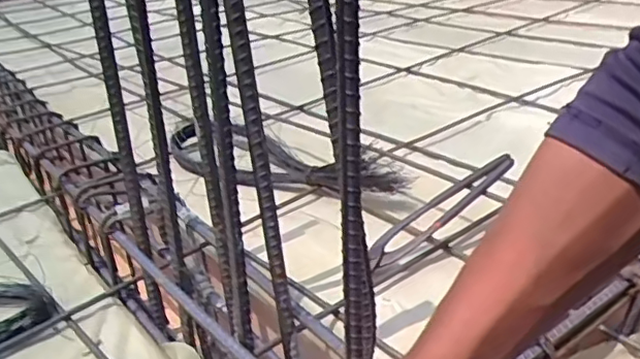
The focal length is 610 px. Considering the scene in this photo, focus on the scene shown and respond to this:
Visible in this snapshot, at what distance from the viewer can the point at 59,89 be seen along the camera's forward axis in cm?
103.3

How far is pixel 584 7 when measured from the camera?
180.0cm

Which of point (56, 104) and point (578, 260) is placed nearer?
point (578, 260)

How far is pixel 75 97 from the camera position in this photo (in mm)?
1049

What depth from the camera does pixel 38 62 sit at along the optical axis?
1.105m

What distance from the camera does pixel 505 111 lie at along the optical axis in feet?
3.357

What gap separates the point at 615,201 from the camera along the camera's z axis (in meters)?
0.283

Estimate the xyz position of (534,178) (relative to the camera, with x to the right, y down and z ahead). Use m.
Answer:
(0.108, 0.000, 0.307)

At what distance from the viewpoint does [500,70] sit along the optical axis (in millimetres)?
1249

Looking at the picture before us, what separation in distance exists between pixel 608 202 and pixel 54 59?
43.37 inches

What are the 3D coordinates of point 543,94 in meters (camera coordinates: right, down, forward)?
(0.408, -0.156, 1.108)

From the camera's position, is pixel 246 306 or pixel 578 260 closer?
pixel 578 260

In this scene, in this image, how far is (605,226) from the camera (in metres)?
0.287

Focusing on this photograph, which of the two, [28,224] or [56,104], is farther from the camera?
[56,104]

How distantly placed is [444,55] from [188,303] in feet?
3.371

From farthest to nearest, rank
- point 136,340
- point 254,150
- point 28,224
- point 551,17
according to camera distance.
point 551,17
point 28,224
point 136,340
point 254,150

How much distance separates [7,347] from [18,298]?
67 millimetres

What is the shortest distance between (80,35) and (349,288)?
3.502ft

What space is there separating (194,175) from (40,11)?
612mm

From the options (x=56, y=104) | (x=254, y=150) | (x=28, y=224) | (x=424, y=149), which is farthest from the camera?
(x=56, y=104)

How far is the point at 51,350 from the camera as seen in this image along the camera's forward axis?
54.9cm

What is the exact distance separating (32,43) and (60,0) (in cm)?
15.7

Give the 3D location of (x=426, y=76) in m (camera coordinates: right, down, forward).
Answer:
(0.223, -0.214, 1.266)
